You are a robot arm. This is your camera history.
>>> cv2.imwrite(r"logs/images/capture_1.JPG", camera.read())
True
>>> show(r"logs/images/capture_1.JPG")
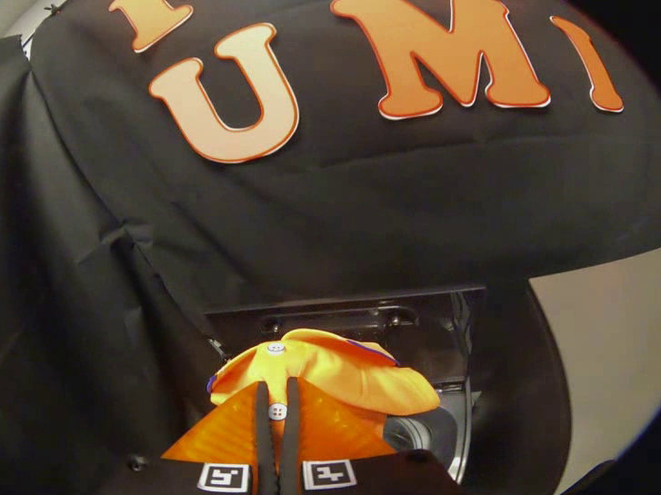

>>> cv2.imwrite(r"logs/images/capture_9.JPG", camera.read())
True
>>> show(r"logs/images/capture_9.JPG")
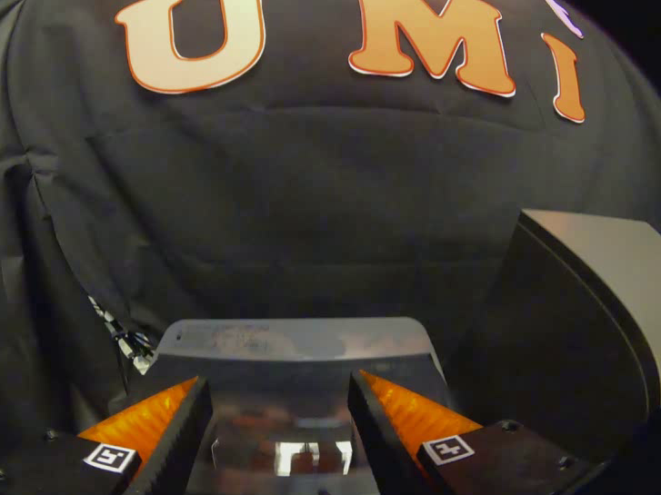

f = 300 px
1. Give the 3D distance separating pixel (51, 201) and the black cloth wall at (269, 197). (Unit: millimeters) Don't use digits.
five hundred one millimetres
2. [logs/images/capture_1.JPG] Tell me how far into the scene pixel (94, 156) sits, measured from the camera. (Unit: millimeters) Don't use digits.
five hundred seventy-three millimetres
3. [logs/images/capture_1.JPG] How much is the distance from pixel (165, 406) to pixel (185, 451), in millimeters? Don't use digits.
nine hundred ten millimetres
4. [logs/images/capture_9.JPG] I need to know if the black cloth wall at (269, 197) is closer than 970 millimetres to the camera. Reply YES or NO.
YES
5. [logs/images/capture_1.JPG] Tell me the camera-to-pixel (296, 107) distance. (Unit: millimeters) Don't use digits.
five hundred twenty-five millimetres
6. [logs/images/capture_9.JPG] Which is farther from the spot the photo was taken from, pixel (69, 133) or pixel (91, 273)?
pixel (91, 273)
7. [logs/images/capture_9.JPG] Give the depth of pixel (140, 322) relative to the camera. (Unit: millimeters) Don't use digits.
seven hundred one millimetres
